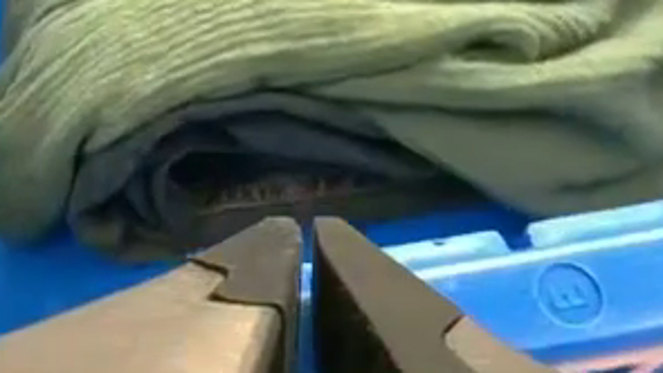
The real-world distance between pixel [398, 342] and pixel [360, 171] is approximately 228 mm.
Pixel [362, 266] is at a depth of 90 mm.
distance from pixel [362, 266] to pixel [257, 135] is roughly 178 mm
The actual distance between pixel [455, 228] and pixel [264, 210] is close to 80 mm.
Seen from the camera, of pixel [398, 342] and pixel [257, 135] the further one is pixel [257, 135].
As for pixel [455, 228] and pixel [405, 371], the farther away is pixel [455, 228].
